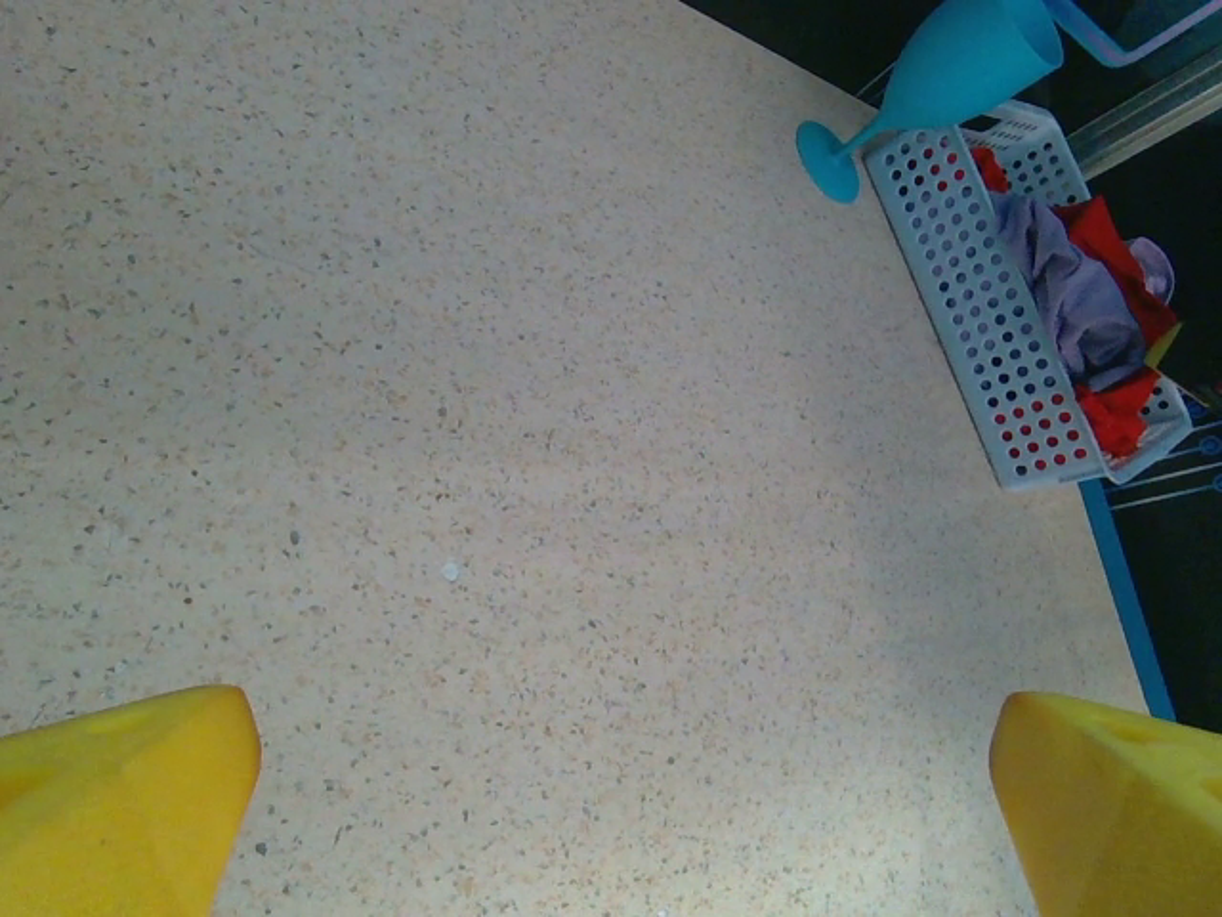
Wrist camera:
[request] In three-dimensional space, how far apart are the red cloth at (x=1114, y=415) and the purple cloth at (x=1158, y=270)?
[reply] About 8.1 inches
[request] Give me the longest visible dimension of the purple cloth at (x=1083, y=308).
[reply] About 6.2 inches
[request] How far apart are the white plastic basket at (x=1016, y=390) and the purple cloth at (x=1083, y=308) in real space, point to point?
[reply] About 2.9 inches
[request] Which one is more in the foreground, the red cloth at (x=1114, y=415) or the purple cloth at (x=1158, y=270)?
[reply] The red cloth
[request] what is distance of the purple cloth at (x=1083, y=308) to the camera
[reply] About 21.6 inches
